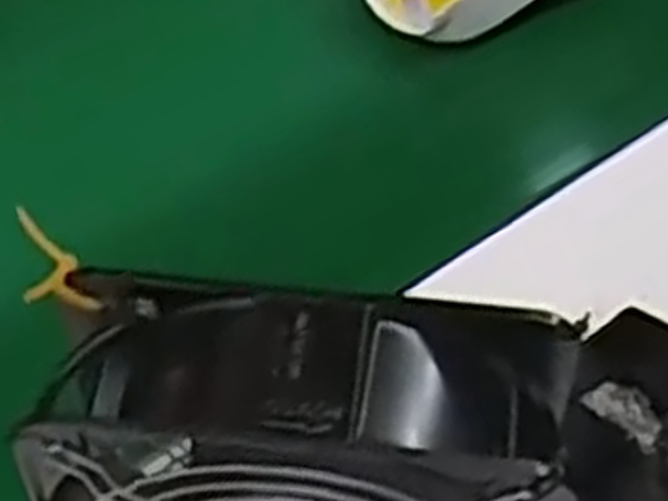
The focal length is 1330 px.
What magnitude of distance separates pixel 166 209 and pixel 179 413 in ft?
1.52

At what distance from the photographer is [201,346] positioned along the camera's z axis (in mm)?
373

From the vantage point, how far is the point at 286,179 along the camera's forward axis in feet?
2.75

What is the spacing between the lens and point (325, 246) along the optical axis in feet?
2.80

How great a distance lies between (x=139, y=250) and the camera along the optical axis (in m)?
0.81

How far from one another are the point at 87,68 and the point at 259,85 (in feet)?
0.35

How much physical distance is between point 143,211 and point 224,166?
0.06 metres

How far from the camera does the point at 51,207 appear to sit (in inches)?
30.74

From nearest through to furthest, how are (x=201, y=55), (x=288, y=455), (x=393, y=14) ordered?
(x=288, y=455) < (x=393, y=14) < (x=201, y=55)

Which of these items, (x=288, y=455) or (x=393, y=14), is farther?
(x=393, y=14)

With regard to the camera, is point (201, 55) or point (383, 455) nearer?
point (383, 455)

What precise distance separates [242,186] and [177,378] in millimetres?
470

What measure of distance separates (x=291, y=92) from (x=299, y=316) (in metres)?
0.48

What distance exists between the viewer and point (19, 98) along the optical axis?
77.1 cm

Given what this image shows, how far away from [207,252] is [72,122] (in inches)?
4.52

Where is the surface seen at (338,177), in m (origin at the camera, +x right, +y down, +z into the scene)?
(0.003, -0.047, 0.848)

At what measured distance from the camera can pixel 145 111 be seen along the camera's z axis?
0.81 meters

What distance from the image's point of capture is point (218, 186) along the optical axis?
82.7 cm

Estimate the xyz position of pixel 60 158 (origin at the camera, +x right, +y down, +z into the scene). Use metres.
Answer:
(-0.160, -0.054, 0.784)

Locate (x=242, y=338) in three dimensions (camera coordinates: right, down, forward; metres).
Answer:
(-0.025, 0.024, 0.370)

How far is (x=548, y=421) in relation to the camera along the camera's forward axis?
39.8cm

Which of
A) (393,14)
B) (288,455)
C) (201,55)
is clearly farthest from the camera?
(201,55)

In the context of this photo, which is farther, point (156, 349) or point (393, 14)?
point (393, 14)
